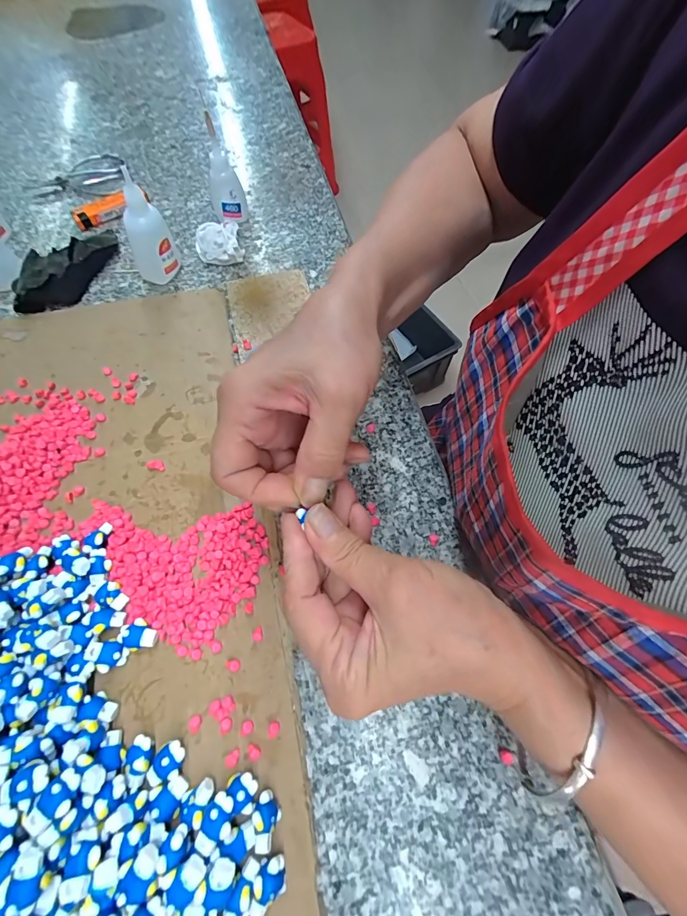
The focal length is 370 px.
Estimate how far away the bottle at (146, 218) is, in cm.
33.3
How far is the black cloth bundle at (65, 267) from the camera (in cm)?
35.9
